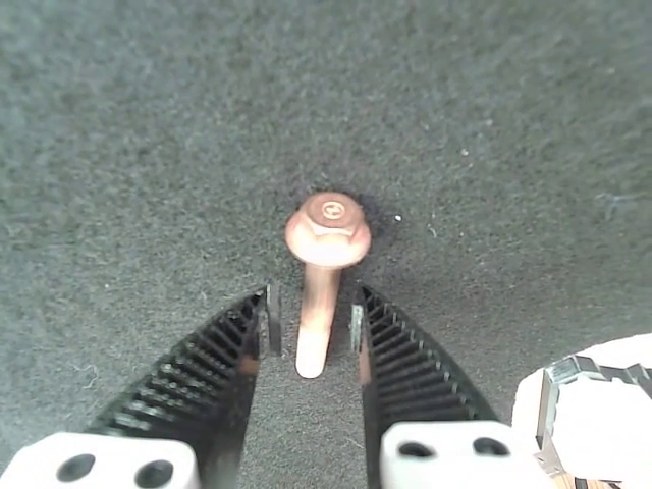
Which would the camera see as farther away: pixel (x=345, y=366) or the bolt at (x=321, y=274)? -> pixel (x=345, y=366)
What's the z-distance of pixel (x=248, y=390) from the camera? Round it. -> 11 cm
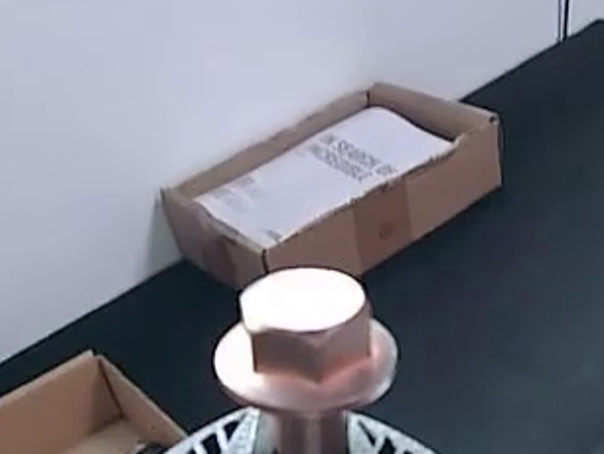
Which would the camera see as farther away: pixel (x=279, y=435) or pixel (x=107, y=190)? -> pixel (x=107, y=190)
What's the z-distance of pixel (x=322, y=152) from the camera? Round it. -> 61 cm
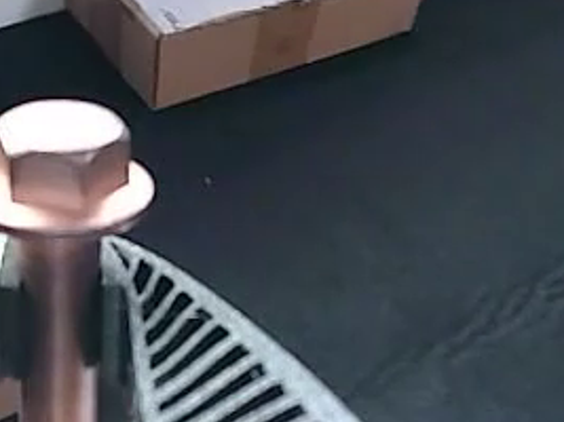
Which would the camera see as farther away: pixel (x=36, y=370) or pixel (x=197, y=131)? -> pixel (x=197, y=131)
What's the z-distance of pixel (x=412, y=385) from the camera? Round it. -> 42 cm
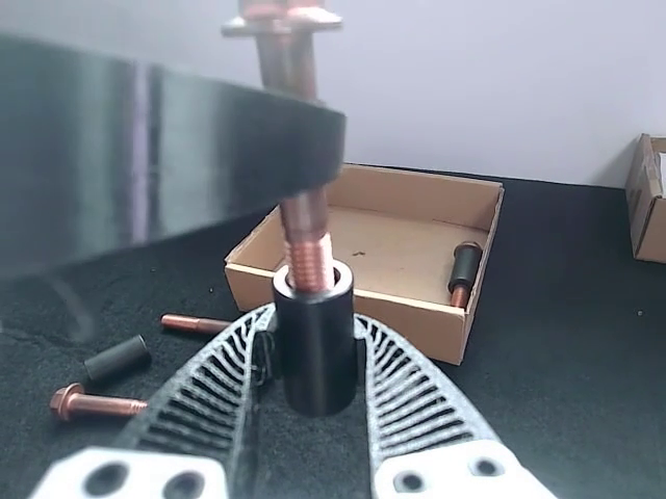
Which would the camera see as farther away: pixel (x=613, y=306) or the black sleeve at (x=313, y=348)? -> pixel (x=613, y=306)
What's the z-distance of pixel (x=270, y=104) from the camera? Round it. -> 7 cm
